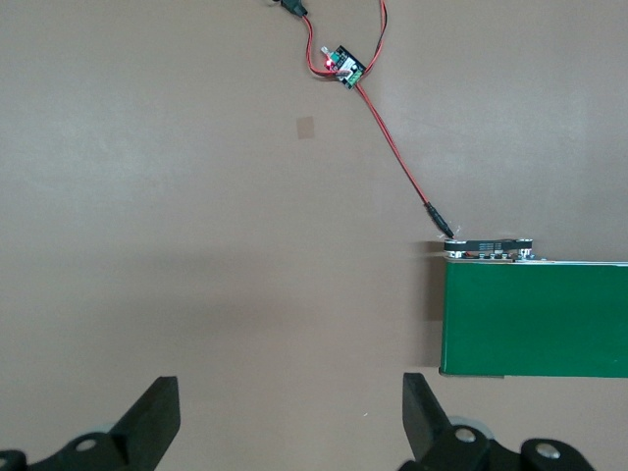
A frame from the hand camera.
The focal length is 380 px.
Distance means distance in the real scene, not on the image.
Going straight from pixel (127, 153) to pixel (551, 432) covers 758 millimeters.
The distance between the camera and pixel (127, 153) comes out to 550 millimeters.
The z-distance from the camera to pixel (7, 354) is 596 millimeters.
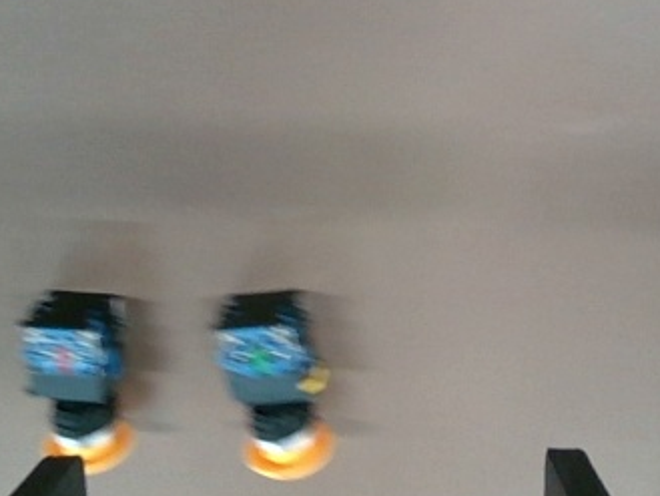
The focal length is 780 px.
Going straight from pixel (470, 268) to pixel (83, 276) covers 173 millimeters.
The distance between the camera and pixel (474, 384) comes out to 360 millimeters.
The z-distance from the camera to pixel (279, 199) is 325 millimeters.
